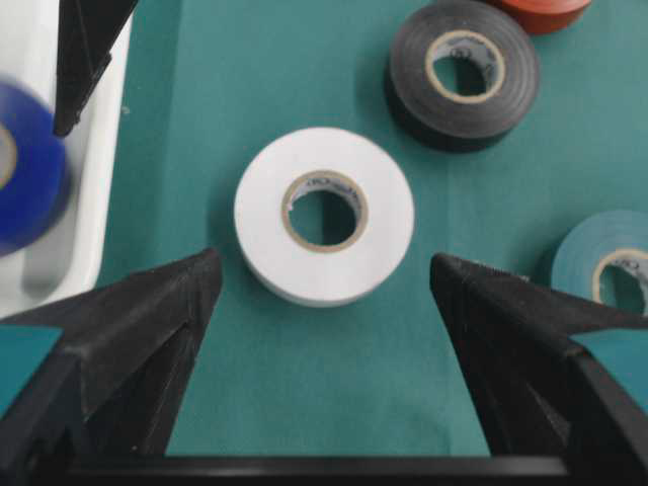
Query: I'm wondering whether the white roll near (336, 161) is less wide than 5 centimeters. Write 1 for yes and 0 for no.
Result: 0
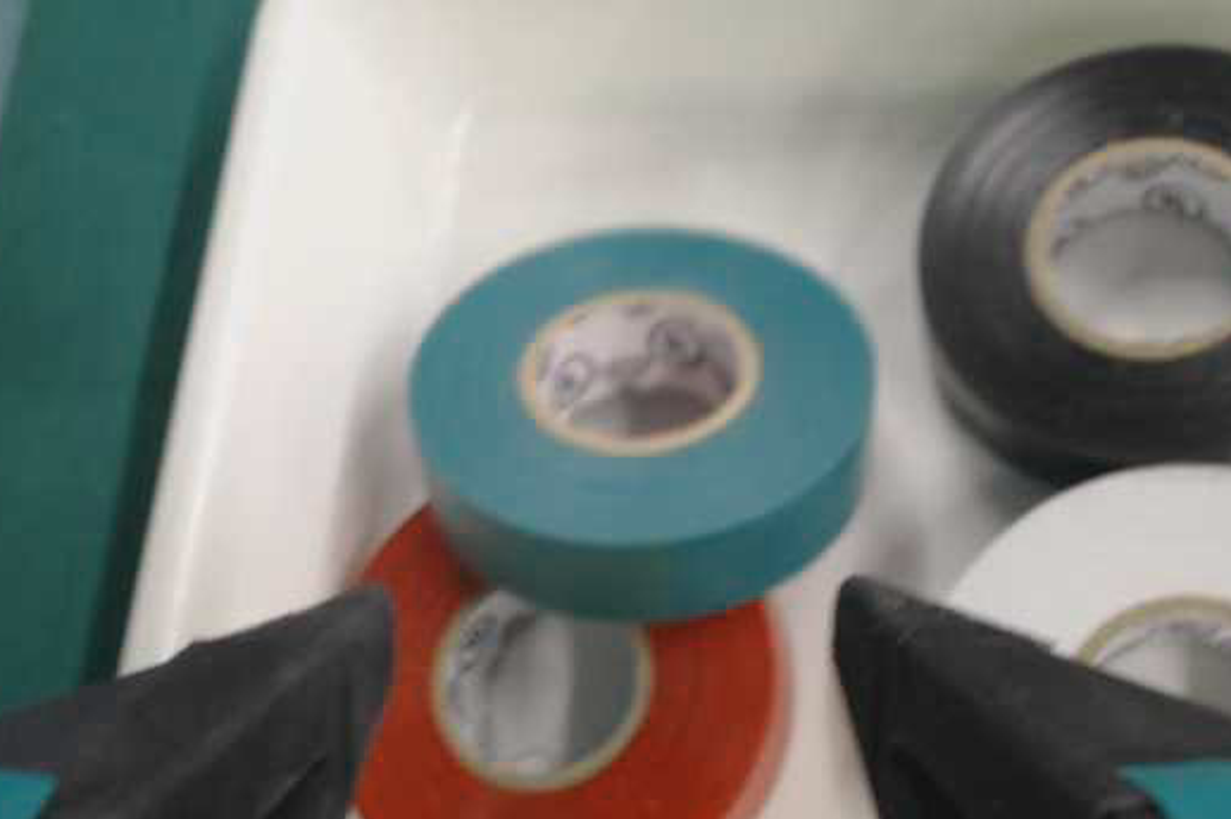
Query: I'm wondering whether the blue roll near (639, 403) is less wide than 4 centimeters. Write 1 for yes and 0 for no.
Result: 0
